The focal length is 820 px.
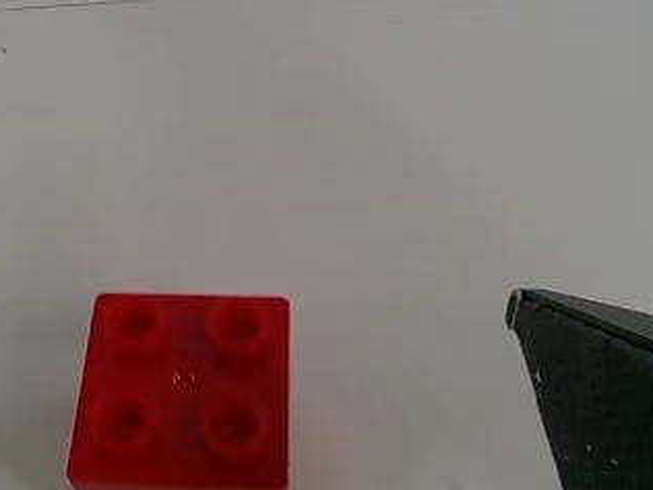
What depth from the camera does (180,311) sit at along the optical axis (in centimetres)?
12.5

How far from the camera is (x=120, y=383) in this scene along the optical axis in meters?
0.117

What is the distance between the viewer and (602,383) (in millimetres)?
88

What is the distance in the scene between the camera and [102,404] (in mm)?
114

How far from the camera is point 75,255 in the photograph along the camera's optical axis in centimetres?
16.9

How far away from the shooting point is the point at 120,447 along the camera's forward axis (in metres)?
0.110

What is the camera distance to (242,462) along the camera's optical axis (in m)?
0.110

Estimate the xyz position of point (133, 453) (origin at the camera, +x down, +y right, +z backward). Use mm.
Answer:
(29, -27, -111)

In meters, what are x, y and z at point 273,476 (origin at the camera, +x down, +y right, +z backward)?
(0.031, -0.007, -0.111)

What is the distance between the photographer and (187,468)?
0.364 ft

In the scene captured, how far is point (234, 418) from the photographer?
115 millimetres

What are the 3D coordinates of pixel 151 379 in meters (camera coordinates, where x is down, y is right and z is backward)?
(0.020, -0.026, -0.118)
